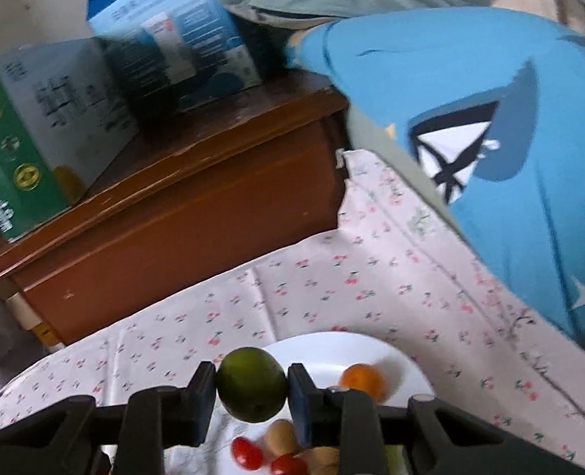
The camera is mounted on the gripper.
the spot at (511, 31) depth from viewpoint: 145 mm.
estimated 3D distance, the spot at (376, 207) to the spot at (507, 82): 240 mm.
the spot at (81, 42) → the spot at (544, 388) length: 706 mm.
